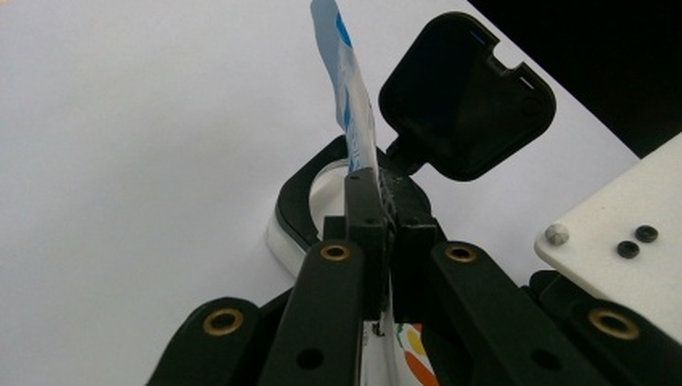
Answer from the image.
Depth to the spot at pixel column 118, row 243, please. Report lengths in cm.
22.4 cm.
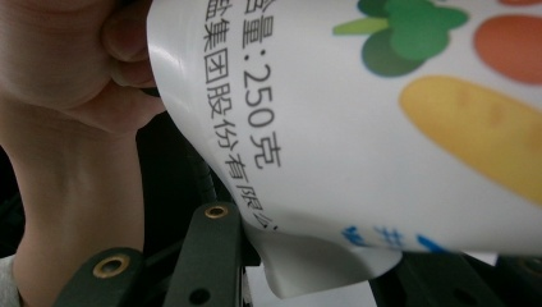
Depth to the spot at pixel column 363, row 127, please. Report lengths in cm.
4.7 cm.
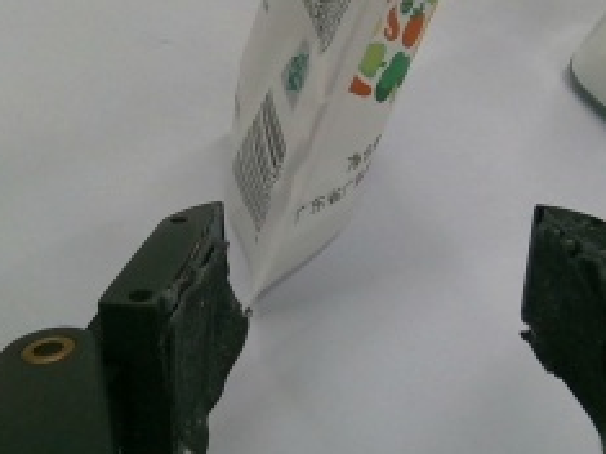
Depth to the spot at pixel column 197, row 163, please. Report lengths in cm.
18.0 cm.
